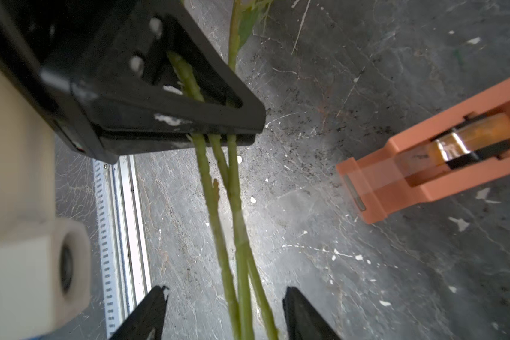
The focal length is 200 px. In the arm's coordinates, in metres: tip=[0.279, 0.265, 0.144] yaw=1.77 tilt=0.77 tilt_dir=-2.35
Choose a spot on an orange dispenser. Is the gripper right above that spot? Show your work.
Orange dispenser: at (464, 148)
Where the gripper would land: (289, 250)
Gap right in the image ≈ 0.112 m
Gap up in the image ≈ 0.071 m
Image right, in the arm's axes = (cos(yaw), sin(yaw)) = (cos(1.77), sin(1.77)) = (-0.198, 0.980)
Image up, in the arm's axes = (-sin(yaw), cos(yaw)) = (-0.980, -0.198)
Move = gap right × image right + gap up × image up = 0.112 × (-0.198, 0.980) + 0.071 × (-0.980, -0.198) = (-0.092, 0.096) m
Target = tip + move = (0.279, 0.265) + (-0.092, 0.096) = (0.187, 0.361) m
Distance to move = √((-0.092)² + 0.096²) = 0.133 m
Lined up (within 0.02 m)? 0.133 ≥ 0.02, so no
